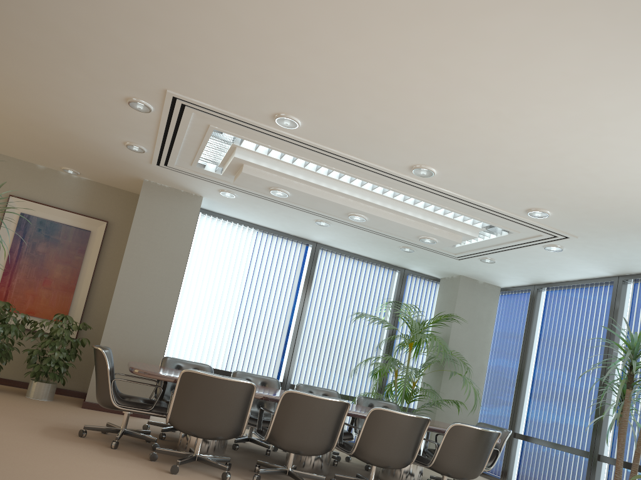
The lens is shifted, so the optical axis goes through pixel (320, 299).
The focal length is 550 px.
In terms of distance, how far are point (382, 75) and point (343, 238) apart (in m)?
4.54

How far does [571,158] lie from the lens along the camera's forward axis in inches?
167

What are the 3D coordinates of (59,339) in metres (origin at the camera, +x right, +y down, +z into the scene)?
(-3.27, 0.52, 6.92)

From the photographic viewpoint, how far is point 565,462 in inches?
288

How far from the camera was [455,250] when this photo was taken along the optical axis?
7540 mm

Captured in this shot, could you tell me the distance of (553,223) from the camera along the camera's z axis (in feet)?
18.7

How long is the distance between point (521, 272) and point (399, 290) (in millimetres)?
2047

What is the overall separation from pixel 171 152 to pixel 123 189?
238 cm

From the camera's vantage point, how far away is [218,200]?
7.57m

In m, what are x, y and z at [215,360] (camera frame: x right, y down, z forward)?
(-1.56, 0.93, 8.24)

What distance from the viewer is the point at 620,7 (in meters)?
2.64

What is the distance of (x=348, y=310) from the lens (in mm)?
9056

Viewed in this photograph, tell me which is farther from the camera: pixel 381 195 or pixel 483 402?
pixel 483 402

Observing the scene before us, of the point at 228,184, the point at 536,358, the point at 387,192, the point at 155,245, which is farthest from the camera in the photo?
the point at 536,358

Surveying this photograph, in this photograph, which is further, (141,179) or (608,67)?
(141,179)

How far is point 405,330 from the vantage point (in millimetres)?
9412

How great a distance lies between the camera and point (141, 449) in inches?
203

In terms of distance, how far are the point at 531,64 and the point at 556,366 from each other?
222 inches

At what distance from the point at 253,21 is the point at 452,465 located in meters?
4.22

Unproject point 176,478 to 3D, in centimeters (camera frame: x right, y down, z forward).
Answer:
(-114, 142, 435)

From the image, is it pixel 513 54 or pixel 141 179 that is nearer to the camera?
pixel 513 54

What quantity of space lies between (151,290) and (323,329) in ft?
9.36

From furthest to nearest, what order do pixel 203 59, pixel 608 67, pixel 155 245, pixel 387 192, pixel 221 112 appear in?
pixel 155 245 > pixel 387 192 > pixel 221 112 > pixel 203 59 > pixel 608 67
